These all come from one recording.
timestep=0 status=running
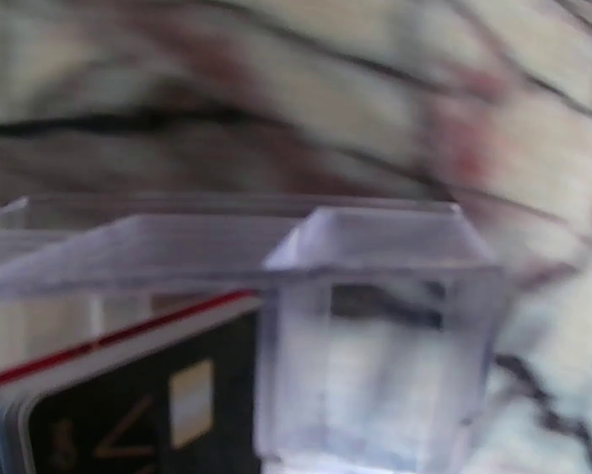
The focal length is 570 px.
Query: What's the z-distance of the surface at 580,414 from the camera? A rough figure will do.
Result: 14 cm
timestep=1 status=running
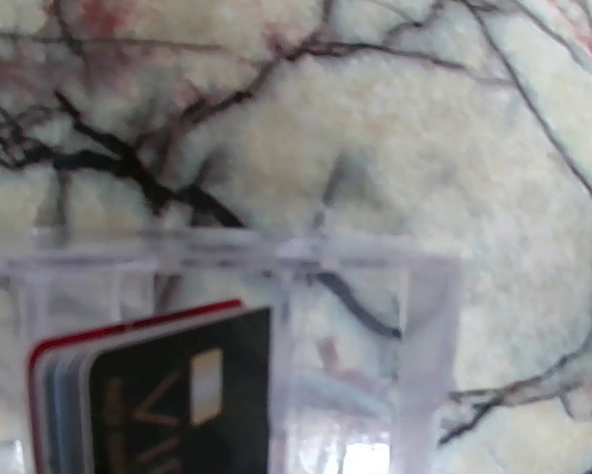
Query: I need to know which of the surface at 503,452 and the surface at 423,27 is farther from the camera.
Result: The surface at 503,452
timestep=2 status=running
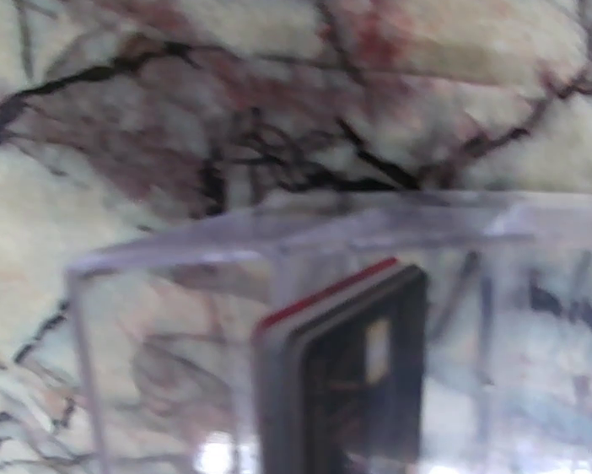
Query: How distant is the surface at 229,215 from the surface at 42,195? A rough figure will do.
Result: 6 cm
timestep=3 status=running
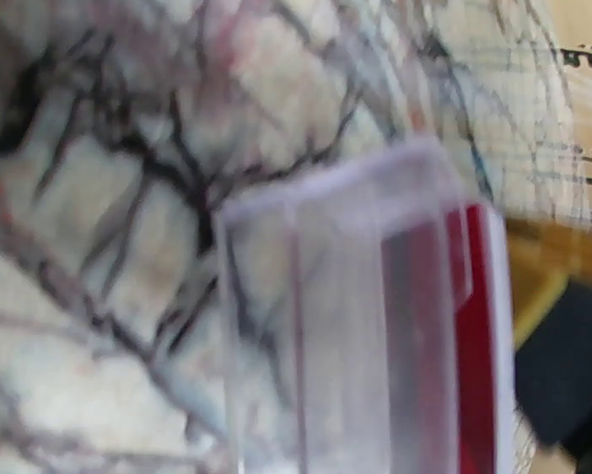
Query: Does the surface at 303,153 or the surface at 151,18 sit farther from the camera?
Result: The surface at 303,153
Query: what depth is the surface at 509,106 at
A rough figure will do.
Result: 33 cm
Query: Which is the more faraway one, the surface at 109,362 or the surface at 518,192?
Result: The surface at 518,192
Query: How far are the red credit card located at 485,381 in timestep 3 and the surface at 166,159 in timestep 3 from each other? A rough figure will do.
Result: 8 cm
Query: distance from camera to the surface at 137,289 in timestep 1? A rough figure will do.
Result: 14 cm
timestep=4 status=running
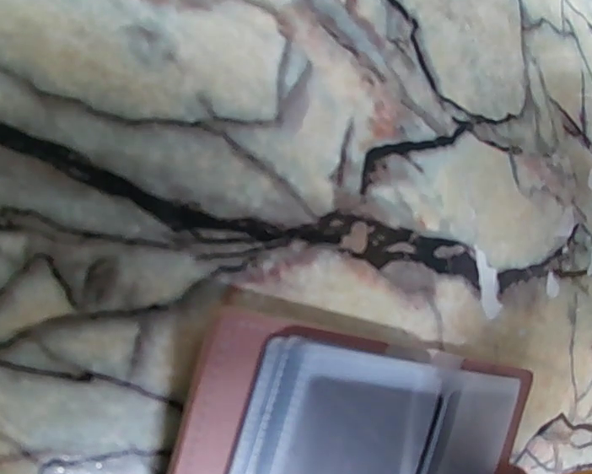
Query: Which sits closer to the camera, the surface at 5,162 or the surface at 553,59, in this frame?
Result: The surface at 5,162
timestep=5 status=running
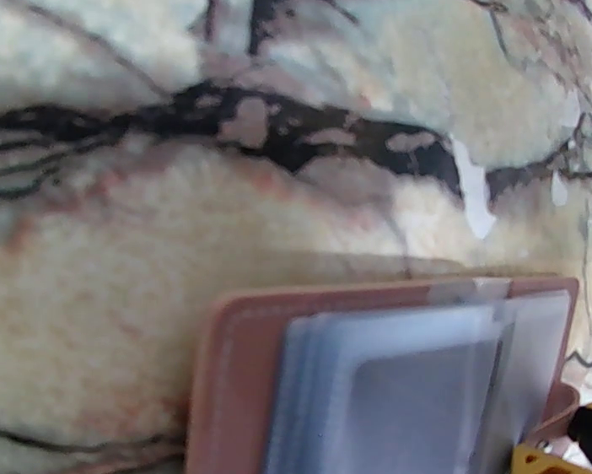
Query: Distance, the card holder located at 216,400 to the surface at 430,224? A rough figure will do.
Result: 7 cm
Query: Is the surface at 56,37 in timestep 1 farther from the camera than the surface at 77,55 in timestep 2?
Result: No
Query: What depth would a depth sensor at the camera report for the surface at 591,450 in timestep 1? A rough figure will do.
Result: 19 cm
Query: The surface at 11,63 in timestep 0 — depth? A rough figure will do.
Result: 10 cm
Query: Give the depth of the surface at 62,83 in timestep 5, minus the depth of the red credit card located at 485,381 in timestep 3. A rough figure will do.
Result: -3 cm
